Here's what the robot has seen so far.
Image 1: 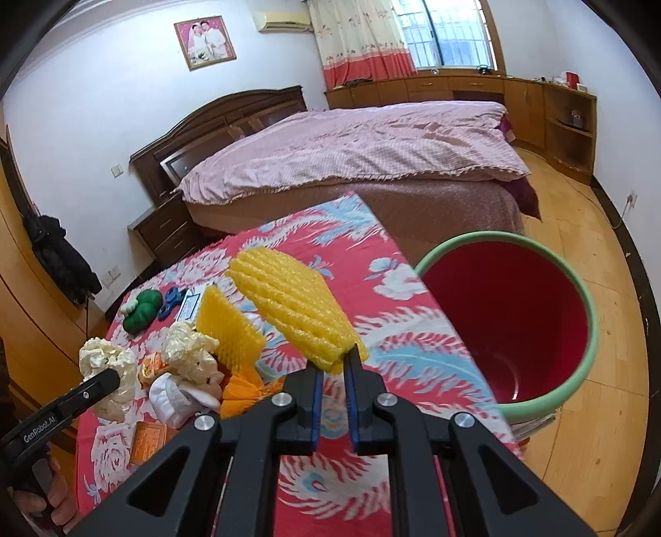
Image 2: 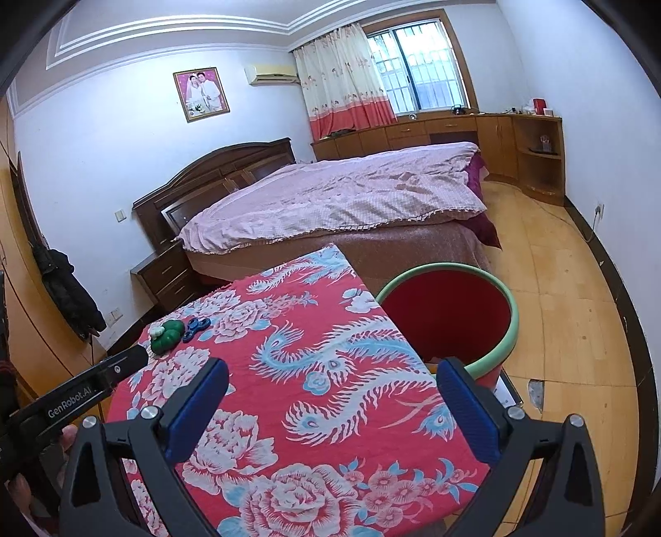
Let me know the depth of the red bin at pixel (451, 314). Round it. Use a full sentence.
In this image, the depth of the red bin at pixel (451, 314) is roughly 46 centimetres.
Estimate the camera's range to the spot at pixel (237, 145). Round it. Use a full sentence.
In this image, the depth of the spot at pixel (237, 145) is roughly 228 centimetres.
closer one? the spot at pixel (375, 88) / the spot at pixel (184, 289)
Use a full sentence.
The spot at pixel (375, 88) and the spot at pixel (184, 289) differ in depth, and the closer of them is the spot at pixel (184, 289).
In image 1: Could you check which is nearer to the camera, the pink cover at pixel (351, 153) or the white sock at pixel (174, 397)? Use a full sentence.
Weighing the pink cover at pixel (351, 153) against the white sock at pixel (174, 397) for camera distance, the nearer is the white sock.
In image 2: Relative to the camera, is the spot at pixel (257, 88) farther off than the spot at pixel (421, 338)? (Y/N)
Y
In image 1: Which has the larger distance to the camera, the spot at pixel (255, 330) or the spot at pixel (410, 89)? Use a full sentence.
Measured from the camera, the farther of the spot at pixel (255, 330) and the spot at pixel (410, 89) is the spot at pixel (410, 89).
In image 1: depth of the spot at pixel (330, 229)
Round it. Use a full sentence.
The distance from the camera to the spot at pixel (330, 229) is 37 centimetres.
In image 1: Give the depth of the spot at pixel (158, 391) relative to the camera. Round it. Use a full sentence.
Seen from the camera, the spot at pixel (158, 391) lies at a depth of 19 centimetres.
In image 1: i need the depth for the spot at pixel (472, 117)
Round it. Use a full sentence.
In camera coordinates, the spot at pixel (472, 117) has a depth of 92 centimetres.
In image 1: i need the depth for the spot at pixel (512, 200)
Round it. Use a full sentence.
The scene depth at the spot at pixel (512, 200) is 53 centimetres.
